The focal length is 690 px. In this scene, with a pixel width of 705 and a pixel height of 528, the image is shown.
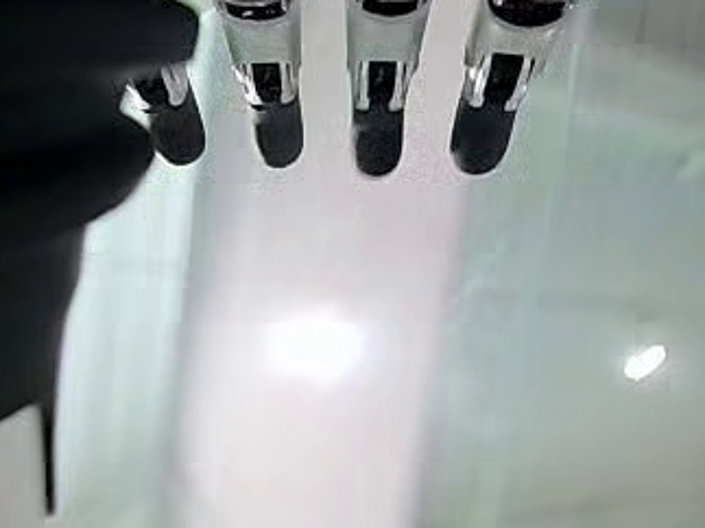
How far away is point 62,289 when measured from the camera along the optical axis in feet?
0.22

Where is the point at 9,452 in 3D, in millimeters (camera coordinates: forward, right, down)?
(66, -34, 19)

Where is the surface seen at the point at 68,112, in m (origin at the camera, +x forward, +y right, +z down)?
(0.058, -0.024, -0.013)

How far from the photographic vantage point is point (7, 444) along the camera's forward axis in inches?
2.57

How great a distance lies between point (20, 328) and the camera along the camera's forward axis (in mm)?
62

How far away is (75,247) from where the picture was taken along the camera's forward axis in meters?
0.07

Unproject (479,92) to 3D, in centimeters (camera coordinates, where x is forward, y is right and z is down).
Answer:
(16.7, 2.9, -4.0)

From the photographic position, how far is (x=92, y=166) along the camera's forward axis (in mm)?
62

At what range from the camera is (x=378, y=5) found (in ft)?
0.47

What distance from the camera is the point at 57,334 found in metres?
0.07

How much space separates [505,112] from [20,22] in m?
0.14

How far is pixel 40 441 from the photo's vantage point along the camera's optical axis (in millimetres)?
71

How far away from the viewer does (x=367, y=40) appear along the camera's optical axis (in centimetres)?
16.1
